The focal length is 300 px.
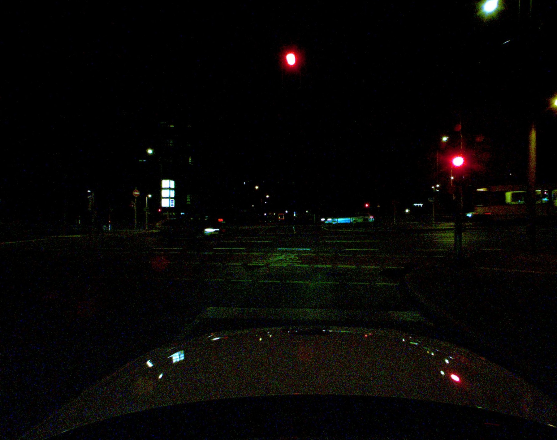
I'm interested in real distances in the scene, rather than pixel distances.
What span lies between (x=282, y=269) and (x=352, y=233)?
1398cm

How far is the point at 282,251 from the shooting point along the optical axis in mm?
12701

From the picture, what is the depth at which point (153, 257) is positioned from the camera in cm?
1133

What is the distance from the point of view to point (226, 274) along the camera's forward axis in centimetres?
791

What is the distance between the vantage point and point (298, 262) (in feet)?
32.3

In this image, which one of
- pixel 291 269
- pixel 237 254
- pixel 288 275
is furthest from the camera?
pixel 237 254

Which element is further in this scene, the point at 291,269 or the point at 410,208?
the point at 410,208

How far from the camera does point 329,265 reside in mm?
9076

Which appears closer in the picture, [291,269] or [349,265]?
[291,269]

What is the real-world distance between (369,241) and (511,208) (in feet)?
53.9

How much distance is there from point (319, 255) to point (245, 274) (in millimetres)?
4284

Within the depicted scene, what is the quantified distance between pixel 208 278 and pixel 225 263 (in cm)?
223

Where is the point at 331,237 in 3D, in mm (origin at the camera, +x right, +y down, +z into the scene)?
(3368, 1110, 18986)

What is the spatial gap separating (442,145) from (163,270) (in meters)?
52.0

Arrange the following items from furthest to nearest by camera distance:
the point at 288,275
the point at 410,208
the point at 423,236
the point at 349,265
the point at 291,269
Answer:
the point at 410,208 → the point at 423,236 → the point at 349,265 → the point at 291,269 → the point at 288,275

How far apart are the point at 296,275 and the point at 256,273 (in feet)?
3.43

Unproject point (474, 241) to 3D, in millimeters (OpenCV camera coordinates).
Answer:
(10133, 1135, 14817)

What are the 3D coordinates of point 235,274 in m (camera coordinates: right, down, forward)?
(-1.08, 1.38, 7.77)

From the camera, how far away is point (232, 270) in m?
8.36

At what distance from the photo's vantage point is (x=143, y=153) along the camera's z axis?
61900 millimetres

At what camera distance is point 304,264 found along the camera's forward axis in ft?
30.5

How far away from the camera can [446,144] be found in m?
46.8

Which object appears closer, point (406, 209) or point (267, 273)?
point (267, 273)
